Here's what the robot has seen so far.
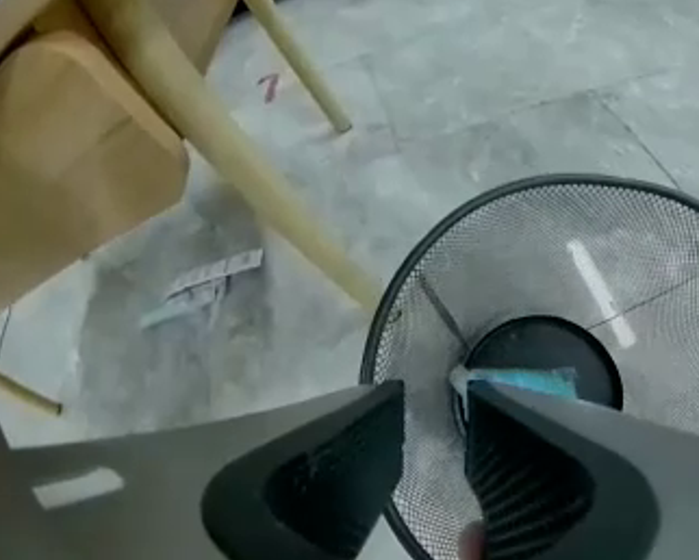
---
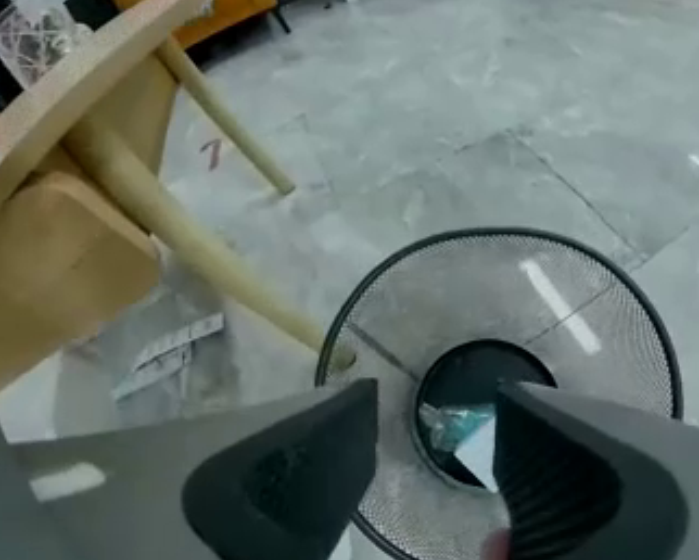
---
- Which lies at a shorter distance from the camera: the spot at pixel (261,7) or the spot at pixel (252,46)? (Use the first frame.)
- The spot at pixel (261,7) is closest.
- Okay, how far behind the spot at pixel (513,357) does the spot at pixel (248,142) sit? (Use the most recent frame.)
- Around 207 mm deeper.
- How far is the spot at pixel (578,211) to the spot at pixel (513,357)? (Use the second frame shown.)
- Just about 289 mm.
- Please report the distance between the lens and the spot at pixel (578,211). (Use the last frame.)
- Close to 471 mm.
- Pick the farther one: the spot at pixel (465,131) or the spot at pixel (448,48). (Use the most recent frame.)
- The spot at pixel (448,48), I'd say.
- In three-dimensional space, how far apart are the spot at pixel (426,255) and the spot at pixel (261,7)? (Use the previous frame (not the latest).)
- approx 520 mm
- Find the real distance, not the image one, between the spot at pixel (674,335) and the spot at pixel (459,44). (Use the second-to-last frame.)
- It comes to 759 mm.
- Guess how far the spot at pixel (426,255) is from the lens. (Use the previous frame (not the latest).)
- That's 180 mm.
